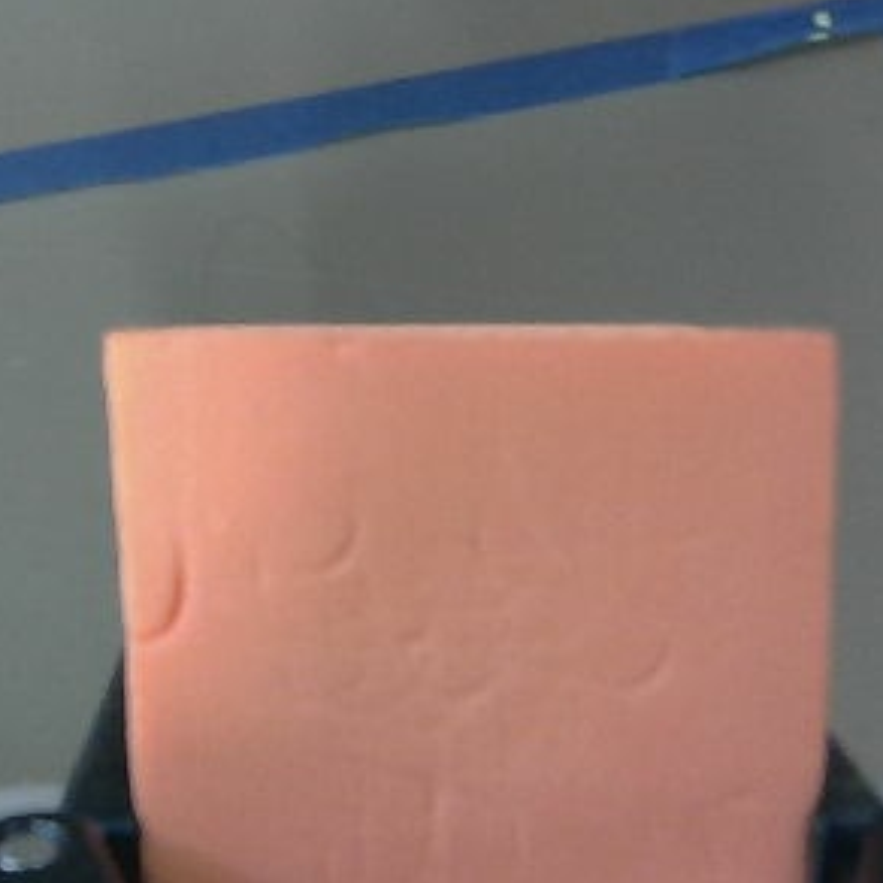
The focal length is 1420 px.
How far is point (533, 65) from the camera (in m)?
0.26
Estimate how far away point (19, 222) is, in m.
0.25
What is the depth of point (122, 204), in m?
0.25
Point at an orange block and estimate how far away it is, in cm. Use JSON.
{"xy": [476, 591], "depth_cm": 11.1}
